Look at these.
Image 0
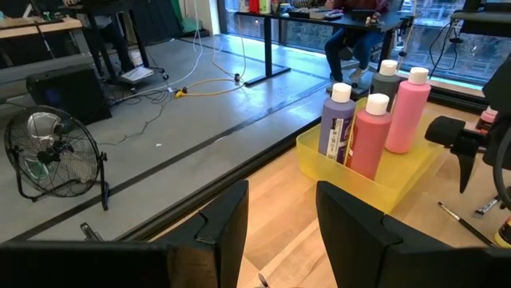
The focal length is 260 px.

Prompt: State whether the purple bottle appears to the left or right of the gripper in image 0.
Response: right

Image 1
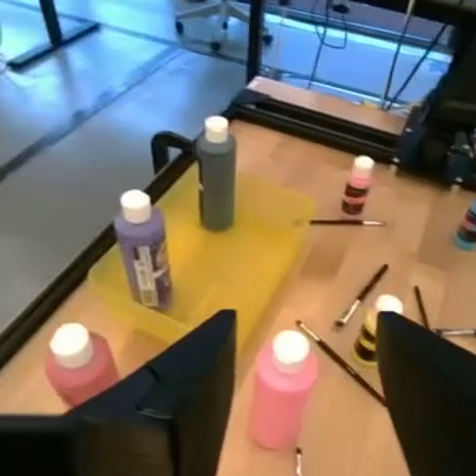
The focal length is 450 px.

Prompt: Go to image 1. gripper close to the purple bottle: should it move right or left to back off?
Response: right

